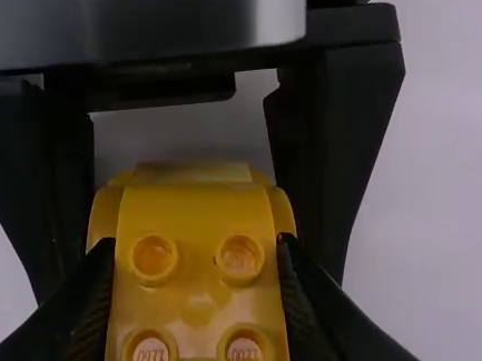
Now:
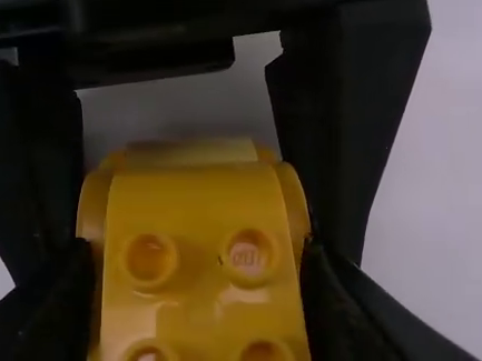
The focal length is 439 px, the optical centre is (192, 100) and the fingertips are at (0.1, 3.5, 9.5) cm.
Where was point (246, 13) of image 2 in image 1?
[243, 57]
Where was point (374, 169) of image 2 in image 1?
[355, 192]
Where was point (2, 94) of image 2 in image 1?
[28, 115]
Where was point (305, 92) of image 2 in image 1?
[295, 122]
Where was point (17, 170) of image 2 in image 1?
[36, 182]
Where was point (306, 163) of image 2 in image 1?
[295, 186]
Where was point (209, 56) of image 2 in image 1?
[213, 88]
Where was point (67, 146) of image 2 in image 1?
[83, 160]
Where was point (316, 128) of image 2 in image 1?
[304, 154]
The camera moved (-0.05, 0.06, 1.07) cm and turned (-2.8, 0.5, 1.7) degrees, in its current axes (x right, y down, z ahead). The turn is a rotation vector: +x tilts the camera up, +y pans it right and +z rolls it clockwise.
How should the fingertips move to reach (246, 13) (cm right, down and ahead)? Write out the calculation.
Match in image 1: (243, 57)
Lens distortion: small, but the point shifts too little to triangulate reliably
Depth by eye ≈ 8.2 cm
Right of the camera = (x − centre x) × depth / focal length = (246 − 192) × 8.2 / 439 = 1.0 cm
Down from the camera = (y − centre y) × depth / focal length = (13 − 100) × 8.2 / 439 = -1.6 cm
Offset = (right, down, depth) − fingertips = (1.0, -1.6, 8.2) − (0.1, 3.5, 9.5) = (0.9, -5.1, -1.3) cm
If I closed now, would that point be between the fingertips? no
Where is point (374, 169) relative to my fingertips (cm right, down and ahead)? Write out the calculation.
Match in image 1: (355, 192)
Lens distortion: small
Corrected for the turn = (355, 192) rotated by (2.8, -0.5, -1.7) degrees = (352, 165)
Parallax in x = 352 − 374 = -22 px
Pixels from centre = 352 − 192 = 160 px
Depth = (focal length × move right − pixels from centre × move ahead) / parallax = (439 × (-0.05) − 160 × 1.07) / (-22) = (-21.95 − 171.2) / (-22) = -193.15 / (-22) = 8.8 cm
Right of the camera = (x − centre x) × depth / focal length = (374 − 192) × 8.8 / 439 = 3.6 cm
Down from the camera = (y − centre y) × depth / focal length = (169 − 100) × 8.8 / 439 = 1.4 cm
Offset = (right, down, depth) − fingertips = (3.6, 1.4, 8.8) − (0.1, 3.5, 9.5) = (3.5, -2.1, -0.7) cm
If I closed now, would that point be between the fingertips? no
